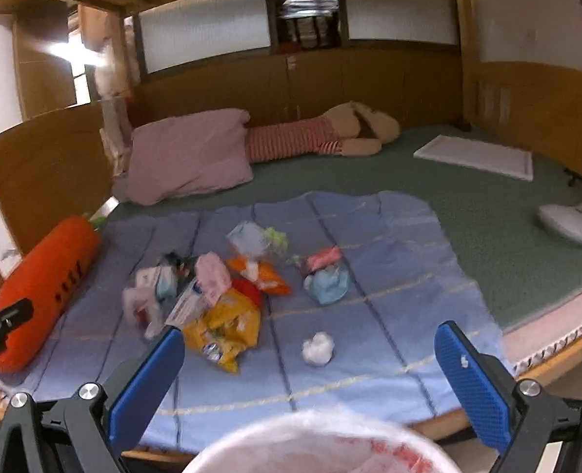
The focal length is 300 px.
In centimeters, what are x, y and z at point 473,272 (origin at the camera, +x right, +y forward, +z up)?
(35.3, 50.4, -6.9)

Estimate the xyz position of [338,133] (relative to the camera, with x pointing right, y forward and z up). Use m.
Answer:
(0.200, 1.224, 0.444)

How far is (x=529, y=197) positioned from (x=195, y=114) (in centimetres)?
135.5

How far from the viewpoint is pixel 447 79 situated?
1.445 m

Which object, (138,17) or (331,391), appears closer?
(331,391)

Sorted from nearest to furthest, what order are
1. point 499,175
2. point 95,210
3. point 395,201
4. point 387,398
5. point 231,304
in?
1. point 387,398
2. point 231,304
3. point 395,201
4. point 499,175
5. point 95,210

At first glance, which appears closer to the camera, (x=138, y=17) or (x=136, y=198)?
(x=136, y=198)

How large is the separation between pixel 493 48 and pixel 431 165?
3.249 feet

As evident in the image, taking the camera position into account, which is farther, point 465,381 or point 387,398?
point 387,398

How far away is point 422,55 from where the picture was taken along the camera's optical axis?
1.378 metres

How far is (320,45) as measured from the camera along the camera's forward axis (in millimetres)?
1472

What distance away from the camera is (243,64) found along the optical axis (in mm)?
1370

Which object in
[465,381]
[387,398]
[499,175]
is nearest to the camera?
[465,381]

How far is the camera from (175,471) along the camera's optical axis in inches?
12.09

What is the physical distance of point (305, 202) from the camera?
0.855 metres

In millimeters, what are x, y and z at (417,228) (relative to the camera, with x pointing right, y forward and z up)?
(287, 642, 18)

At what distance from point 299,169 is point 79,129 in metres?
0.904

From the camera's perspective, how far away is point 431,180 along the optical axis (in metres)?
0.896

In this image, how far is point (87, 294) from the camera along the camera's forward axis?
0.603 m

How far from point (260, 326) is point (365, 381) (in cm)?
19.7

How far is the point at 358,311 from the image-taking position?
18.75 inches

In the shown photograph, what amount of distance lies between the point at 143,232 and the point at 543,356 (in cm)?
102.4

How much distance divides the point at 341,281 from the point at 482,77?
1589 millimetres
